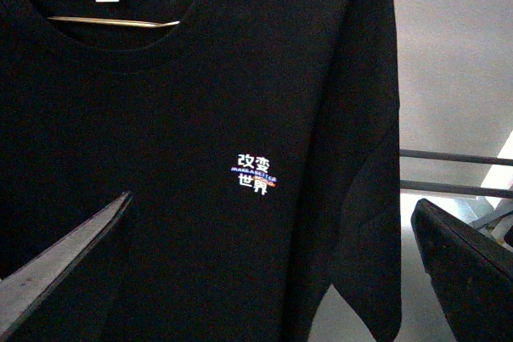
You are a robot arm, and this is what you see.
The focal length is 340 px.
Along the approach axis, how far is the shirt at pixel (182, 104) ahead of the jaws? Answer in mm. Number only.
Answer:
175
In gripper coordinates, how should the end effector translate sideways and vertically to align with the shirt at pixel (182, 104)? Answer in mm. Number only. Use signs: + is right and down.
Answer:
(-58, 44)
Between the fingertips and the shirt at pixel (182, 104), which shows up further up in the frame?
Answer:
the shirt at pixel (182, 104)
